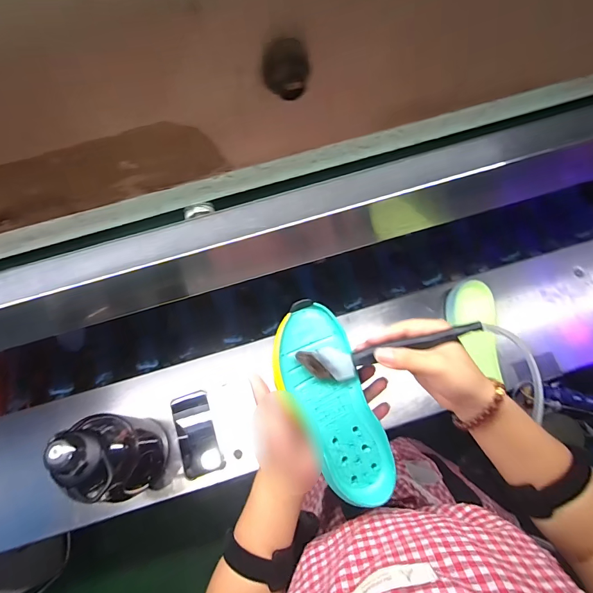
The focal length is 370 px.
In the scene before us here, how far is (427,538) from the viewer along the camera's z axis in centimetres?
30.2

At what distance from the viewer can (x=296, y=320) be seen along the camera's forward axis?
0.370 m

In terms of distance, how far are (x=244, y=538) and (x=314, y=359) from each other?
193 mm

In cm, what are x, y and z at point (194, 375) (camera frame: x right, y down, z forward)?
(-20.9, 16.3, 76.2)

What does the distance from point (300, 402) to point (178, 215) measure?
9.45 inches

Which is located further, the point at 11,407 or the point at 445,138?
the point at 11,407

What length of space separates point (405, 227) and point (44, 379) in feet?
3.061

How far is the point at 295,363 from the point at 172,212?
0.691 ft

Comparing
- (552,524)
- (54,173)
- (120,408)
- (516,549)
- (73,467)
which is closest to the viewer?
(54,173)

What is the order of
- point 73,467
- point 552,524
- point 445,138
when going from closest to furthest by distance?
point 552,524 → point 445,138 → point 73,467

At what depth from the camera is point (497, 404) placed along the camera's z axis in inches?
13.17

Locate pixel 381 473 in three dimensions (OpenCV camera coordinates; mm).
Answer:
(83, 174, 364)

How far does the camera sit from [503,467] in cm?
36.4

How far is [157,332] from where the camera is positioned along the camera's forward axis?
0.852 m

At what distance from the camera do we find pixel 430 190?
0.866m

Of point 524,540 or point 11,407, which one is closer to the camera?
point 524,540

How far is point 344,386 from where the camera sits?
1.238ft

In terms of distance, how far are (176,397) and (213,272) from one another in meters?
0.292

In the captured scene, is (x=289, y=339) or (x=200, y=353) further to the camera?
(x=200, y=353)

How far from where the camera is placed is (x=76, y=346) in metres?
0.857

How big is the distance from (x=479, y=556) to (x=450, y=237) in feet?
2.455

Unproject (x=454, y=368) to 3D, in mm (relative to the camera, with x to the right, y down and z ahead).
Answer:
(142, 64, 333)

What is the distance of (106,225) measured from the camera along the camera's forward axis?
0.400 metres
